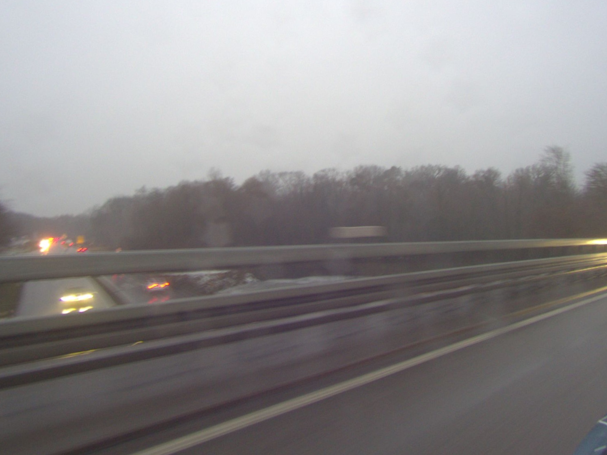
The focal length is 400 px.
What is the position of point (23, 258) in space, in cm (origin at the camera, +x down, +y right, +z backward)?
(23, -212, -296)

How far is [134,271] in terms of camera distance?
137 inches

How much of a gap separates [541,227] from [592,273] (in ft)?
45.6

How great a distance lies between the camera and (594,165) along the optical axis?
33255 millimetres

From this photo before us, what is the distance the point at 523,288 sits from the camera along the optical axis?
960 cm

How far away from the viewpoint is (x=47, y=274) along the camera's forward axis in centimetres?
306

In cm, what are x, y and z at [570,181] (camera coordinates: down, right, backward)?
(-288, 1735, -2696)

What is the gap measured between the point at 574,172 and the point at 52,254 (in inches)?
1230

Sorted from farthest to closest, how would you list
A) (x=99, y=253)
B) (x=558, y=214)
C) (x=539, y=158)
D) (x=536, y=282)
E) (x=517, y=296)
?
(x=539, y=158)
(x=558, y=214)
(x=536, y=282)
(x=517, y=296)
(x=99, y=253)

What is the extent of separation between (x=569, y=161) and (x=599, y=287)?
68.4ft

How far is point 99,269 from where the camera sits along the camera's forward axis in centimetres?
331

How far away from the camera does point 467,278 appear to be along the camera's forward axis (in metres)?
6.75

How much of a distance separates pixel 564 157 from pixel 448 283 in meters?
28.4

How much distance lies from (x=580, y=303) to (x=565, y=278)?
409 centimetres

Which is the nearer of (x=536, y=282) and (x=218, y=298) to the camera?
(x=536, y=282)

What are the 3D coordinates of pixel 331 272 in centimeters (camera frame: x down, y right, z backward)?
(69, 44, -646)

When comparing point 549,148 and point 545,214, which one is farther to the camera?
point 549,148

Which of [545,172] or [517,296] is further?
[545,172]

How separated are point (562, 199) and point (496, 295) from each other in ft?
77.2

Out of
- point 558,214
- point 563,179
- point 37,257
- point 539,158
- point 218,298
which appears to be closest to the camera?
point 37,257

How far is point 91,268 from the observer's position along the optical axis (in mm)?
3258

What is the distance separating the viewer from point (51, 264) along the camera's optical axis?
10.1 ft

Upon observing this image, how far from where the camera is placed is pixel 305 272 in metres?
5.88
